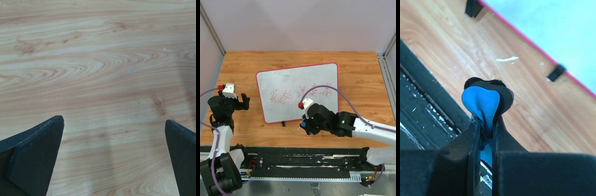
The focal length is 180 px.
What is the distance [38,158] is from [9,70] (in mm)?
262

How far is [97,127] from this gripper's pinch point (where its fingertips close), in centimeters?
12.6

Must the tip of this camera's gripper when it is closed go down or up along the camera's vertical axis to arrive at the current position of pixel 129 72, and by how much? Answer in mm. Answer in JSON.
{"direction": "up", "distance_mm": 65}

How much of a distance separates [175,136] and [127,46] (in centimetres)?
24.3

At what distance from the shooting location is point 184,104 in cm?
27.4

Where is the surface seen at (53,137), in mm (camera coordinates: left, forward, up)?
(32, 129, -28)

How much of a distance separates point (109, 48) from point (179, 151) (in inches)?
10.03

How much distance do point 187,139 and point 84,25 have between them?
316mm

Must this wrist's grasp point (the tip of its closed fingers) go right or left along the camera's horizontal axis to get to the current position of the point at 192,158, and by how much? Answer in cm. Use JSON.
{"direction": "right", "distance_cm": 3.8}

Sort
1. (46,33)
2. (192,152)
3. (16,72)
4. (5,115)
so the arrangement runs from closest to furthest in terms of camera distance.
(192,152)
(5,115)
(16,72)
(46,33)

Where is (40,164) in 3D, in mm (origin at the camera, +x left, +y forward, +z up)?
(34, 108, -39)

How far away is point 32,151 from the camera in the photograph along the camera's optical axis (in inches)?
3.87

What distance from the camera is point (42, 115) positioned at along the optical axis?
28.5 cm

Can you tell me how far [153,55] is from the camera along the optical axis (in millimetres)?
316

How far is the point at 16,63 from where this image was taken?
328mm

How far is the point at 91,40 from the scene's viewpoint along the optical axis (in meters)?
0.34

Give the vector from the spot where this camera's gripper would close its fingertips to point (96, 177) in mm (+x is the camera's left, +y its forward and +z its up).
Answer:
(15, 94, -90)

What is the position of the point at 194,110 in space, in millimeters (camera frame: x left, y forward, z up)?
(-156, 269, -20)

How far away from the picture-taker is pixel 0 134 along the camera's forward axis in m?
0.28

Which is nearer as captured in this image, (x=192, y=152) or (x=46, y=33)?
(x=192, y=152)

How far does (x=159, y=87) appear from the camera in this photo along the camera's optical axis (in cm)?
28.9

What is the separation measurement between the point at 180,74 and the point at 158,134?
4.57 inches

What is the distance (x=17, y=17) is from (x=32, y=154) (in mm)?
362

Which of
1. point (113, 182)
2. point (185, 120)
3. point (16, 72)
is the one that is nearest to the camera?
point (113, 182)

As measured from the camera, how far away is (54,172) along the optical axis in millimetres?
249

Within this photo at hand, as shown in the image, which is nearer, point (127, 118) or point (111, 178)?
point (111, 178)
